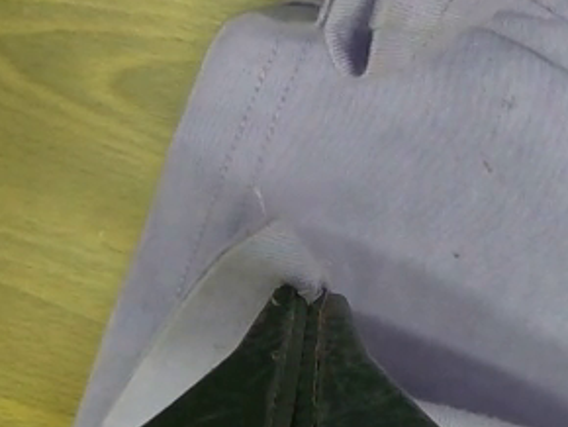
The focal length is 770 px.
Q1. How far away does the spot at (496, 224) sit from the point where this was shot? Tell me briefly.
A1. 0.176 m, roughly.

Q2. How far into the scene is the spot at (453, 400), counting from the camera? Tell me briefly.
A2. 0.192 m from the camera.

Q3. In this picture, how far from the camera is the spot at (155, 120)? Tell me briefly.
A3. Approximately 0.177 m.

